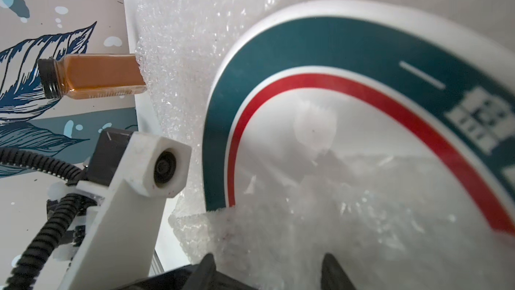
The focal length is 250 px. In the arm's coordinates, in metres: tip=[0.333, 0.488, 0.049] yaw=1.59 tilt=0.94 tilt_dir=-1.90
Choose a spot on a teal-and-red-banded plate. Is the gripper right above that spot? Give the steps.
Teal-and-red-banded plate: at (337, 45)
Going straight down, the gripper lands at: (310, 243)
Offset right in the image ≈ 0.015 m
Offset up in the image ≈ 0.077 m
Image right, in the arm's axes = (cos(yaw), sin(yaw)) = (cos(1.59), sin(1.59)) = (-0.019, 1.000)
Image up, in the arm's axes = (-sin(yaw), cos(yaw)) = (-1.000, -0.019)
Move = offset right * image right + offset up * image up = 0.015 * (-0.019, 1.000) + 0.077 * (-1.000, -0.019) = (-0.077, 0.014) m
Target = tip + move = (0.333, 0.488) + (-0.077, 0.014) = (0.256, 0.502) m
Length of the move = sqrt((-0.077)^2 + 0.014^2) = 0.078 m
Lined up (within 0.02 m)? 0.078 >= 0.02, so no
